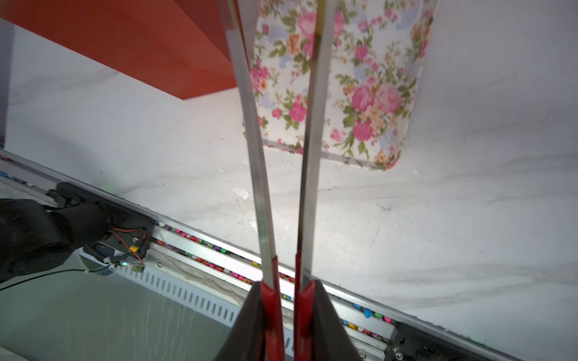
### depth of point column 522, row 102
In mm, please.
245 mm

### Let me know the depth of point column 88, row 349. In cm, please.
39.8 cm

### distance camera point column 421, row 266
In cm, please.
28.1 cm

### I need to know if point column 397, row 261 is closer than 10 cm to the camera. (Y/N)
N

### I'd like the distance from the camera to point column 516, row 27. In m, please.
0.239 m

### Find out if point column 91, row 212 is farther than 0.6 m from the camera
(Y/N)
N

